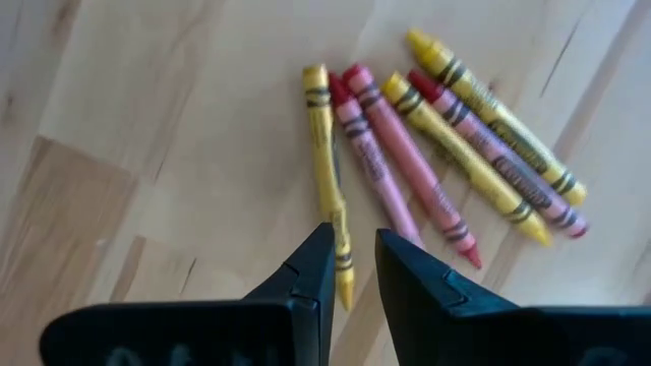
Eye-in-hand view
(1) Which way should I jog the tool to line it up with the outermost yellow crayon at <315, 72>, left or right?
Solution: Left
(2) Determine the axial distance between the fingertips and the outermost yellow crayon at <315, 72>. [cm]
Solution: 2.5 centimeters
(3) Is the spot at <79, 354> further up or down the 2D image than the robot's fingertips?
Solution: Down
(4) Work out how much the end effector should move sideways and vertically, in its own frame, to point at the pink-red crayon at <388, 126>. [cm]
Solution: 0.9 centimeters right; 3.3 centimeters up
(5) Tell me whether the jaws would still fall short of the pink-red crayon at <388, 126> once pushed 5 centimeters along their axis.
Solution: No
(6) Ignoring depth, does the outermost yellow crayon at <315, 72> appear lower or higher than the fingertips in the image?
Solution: Higher
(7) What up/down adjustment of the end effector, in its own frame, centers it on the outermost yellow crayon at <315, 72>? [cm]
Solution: 5.1 centimeters up
